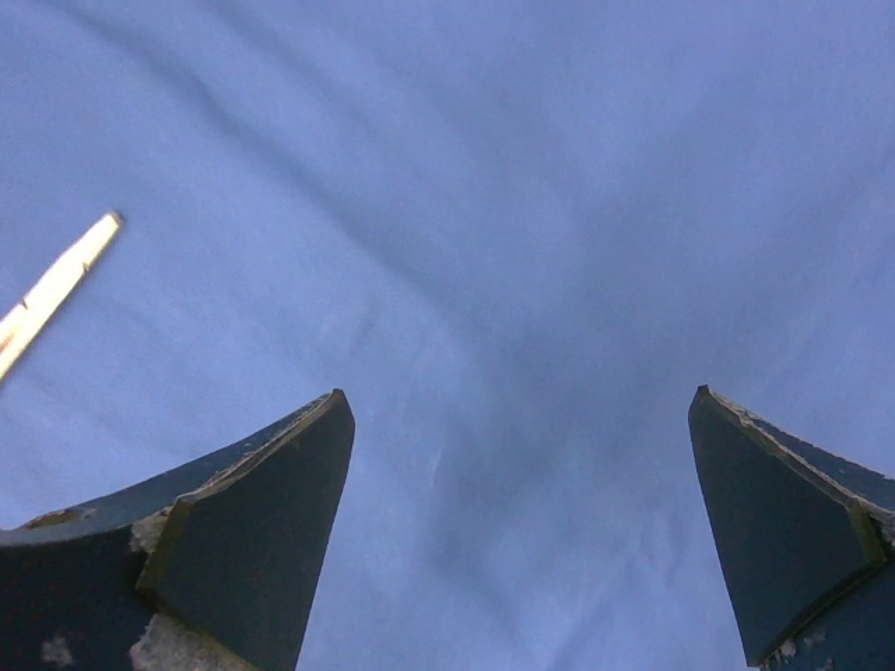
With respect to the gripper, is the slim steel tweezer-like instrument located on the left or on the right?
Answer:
left
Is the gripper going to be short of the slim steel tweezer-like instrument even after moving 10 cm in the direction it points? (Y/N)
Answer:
N
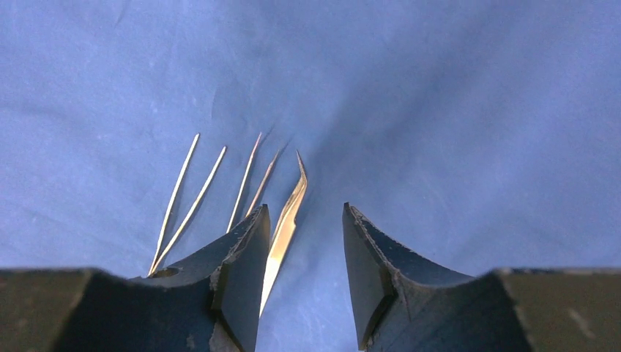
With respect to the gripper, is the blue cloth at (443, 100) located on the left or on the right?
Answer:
right
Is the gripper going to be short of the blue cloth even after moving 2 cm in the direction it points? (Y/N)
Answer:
Y
